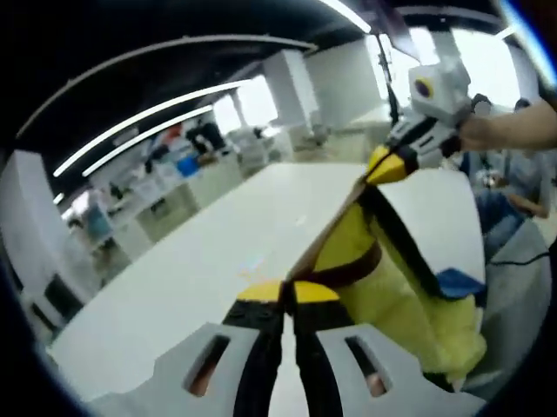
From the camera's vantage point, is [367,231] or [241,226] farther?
[241,226]

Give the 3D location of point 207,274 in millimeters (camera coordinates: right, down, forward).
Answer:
(-237, 218, 500)

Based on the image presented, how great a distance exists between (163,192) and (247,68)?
3.93m

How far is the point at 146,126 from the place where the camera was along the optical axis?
3.91m

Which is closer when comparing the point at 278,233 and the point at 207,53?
the point at 278,233

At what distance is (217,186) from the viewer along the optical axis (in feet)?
7.51

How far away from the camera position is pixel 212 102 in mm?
4874

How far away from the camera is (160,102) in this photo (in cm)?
328.5

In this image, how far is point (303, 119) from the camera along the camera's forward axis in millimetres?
4003

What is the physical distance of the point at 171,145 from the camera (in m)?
4.50

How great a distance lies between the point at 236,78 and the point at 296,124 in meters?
2.50

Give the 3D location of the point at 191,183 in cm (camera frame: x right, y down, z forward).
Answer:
(-113.6, -24.1, 204.1)

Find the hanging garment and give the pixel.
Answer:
[383, 268]

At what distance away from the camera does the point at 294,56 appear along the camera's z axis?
339.9 cm

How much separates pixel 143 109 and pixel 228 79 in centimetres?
241.5

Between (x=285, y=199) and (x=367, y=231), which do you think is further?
(x=285, y=199)

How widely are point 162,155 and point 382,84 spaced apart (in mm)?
6068

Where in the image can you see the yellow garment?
(383,287)

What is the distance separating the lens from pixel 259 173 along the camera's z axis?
3.915 feet
